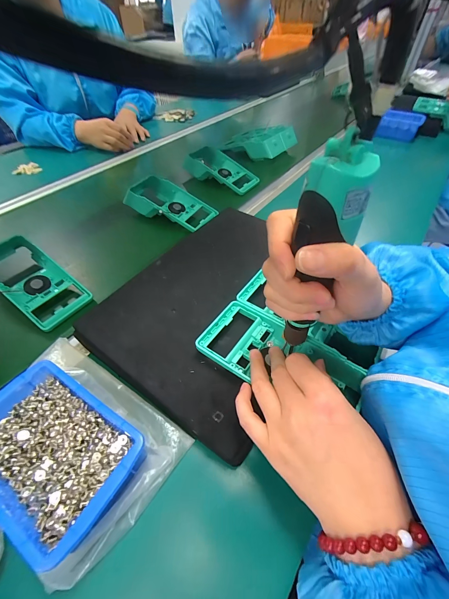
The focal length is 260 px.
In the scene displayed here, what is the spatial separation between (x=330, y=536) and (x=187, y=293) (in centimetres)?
27.8

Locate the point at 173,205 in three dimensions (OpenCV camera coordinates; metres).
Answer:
(-0.103, -0.191, 0.534)

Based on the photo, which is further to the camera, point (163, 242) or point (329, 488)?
point (163, 242)

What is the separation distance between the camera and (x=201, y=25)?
44.28 inches

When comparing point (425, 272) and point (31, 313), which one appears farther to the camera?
point (31, 313)

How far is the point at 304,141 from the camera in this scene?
1286mm

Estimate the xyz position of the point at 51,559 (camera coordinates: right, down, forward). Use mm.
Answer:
(-116, 174, 177)

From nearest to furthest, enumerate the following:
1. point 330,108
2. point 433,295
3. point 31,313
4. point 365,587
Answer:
point 365,587 → point 433,295 → point 31,313 → point 330,108

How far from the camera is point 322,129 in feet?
4.391

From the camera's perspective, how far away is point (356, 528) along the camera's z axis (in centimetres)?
16.8

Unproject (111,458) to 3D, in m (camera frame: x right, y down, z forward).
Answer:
(-0.100, 0.141, 0.235)

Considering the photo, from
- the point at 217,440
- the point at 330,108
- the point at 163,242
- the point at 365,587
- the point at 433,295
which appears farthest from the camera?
the point at 330,108

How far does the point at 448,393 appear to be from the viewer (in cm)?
18.6

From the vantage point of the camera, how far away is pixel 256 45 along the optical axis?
126.3 cm

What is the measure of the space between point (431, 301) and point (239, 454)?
217 mm

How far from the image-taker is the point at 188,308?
34.9cm

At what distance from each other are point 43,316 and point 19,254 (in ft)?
0.518

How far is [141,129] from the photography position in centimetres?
83.2

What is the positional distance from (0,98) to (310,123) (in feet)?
3.864

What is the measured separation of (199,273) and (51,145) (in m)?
0.731

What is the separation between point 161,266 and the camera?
0.397 meters

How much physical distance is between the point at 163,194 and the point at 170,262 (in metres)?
0.243

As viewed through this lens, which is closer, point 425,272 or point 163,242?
point 425,272
